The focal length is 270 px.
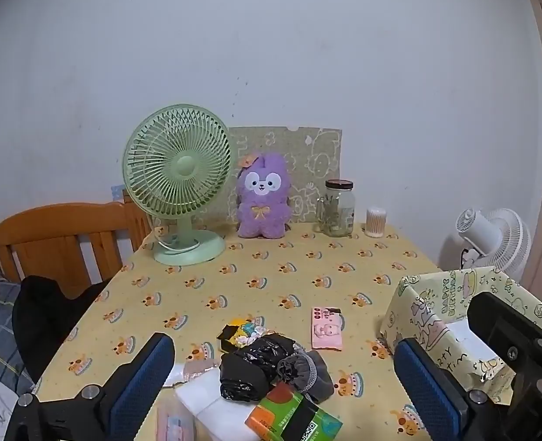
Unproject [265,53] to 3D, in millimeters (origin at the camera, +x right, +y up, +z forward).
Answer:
(-21, 469, 645)

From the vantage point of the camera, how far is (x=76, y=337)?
12.20 inches

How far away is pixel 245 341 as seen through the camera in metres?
0.296

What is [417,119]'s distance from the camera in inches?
28.15

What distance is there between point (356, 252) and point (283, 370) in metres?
0.409

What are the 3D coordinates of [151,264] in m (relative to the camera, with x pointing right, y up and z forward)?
(-0.266, -0.091, 0.549)

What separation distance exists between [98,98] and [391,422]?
3.209 feet

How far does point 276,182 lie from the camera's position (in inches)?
26.61

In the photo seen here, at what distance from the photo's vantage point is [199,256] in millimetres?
566

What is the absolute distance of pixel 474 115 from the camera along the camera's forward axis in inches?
27.72

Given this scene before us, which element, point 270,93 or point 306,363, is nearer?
point 306,363

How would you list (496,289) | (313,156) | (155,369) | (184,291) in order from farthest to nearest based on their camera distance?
(313,156)
(184,291)
(496,289)
(155,369)

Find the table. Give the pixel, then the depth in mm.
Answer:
(279, 268), 524 mm

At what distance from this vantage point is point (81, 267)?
76.5 centimetres

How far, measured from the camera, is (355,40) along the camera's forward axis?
637 mm

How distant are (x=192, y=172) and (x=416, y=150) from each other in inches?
26.39

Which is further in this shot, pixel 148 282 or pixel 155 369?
pixel 148 282

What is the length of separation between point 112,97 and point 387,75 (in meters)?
0.811
